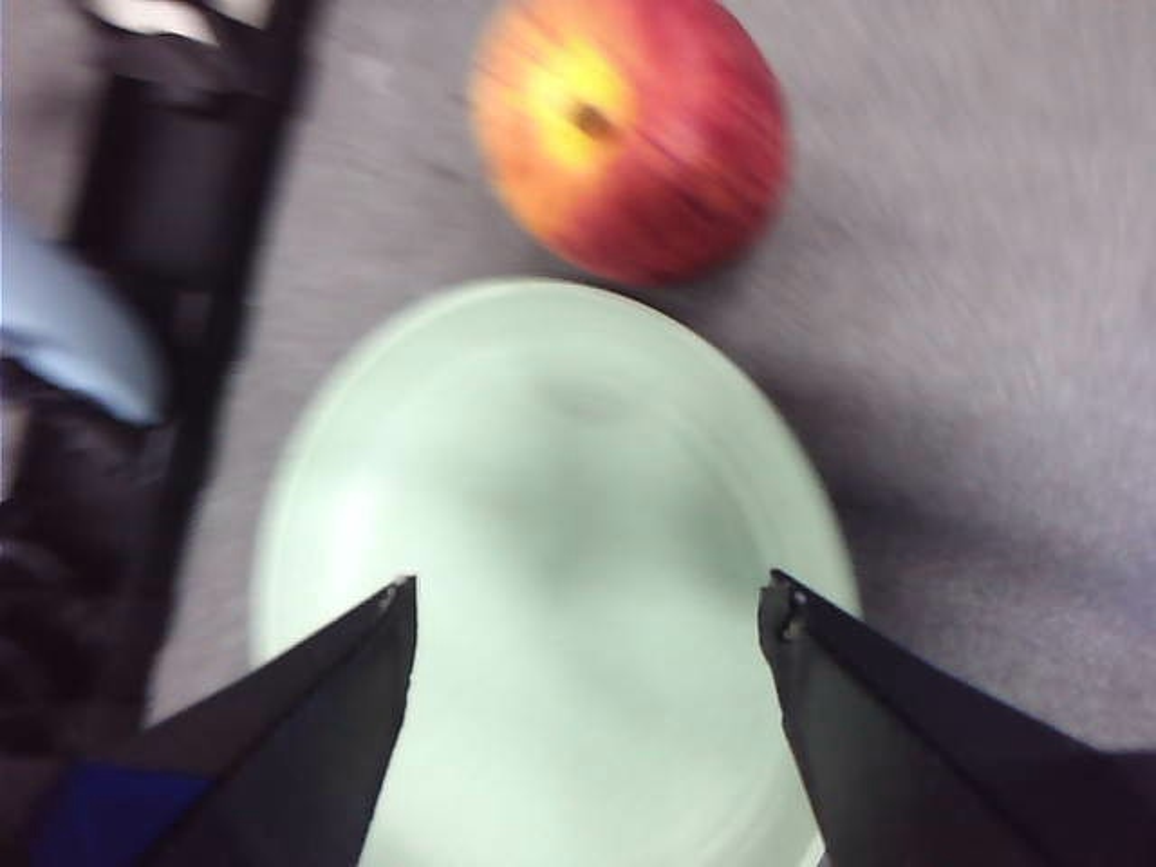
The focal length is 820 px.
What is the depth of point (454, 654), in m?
0.271
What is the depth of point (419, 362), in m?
0.270
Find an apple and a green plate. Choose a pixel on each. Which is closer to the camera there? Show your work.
Apple: pixel (633, 116), depth ≈ 17.8 cm
Green plate: pixel (587, 488), depth ≈ 25.0 cm
Compare the depths: 17.8 < 25.0
Closer: apple
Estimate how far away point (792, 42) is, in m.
0.226
